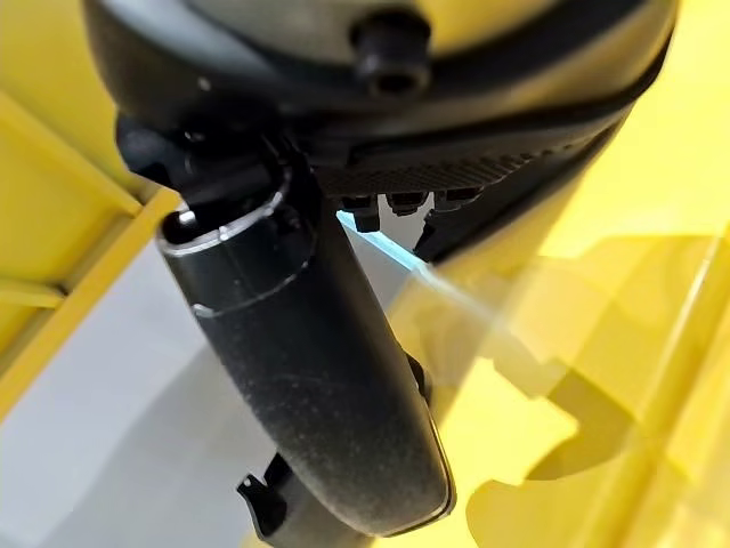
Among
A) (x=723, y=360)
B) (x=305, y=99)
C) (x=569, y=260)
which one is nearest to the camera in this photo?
(x=305, y=99)

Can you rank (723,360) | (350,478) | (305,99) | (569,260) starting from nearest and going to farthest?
(305,99), (350,478), (723,360), (569,260)

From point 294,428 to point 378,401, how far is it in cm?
1.7

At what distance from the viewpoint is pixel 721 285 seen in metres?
0.111

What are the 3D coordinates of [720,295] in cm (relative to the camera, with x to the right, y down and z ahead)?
(11.7, 0.3, 11.0)

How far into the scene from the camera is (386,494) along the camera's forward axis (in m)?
0.078

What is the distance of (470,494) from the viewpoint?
0.141 meters

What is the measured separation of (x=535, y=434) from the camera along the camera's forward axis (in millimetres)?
133

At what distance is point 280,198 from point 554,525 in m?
0.126

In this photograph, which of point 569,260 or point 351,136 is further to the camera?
point 569,260

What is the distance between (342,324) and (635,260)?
5.57 inches

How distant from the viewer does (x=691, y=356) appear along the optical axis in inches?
4.24

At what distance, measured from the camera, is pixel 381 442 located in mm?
72

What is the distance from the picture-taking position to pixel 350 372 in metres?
0.065

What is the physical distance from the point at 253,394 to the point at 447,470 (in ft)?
0.181

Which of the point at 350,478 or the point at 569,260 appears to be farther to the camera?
the point at 569,260

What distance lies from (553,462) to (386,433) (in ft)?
0.277

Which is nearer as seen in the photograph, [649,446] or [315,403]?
[315,403]

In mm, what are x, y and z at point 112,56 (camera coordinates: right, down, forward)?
(-35, -32, 48)

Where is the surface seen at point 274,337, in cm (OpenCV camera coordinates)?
(-1.6, 0.9, 6.1)

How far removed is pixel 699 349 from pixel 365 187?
0.391ft

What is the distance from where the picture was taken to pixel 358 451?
7.2 centimetres

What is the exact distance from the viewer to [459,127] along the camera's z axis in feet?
0.178
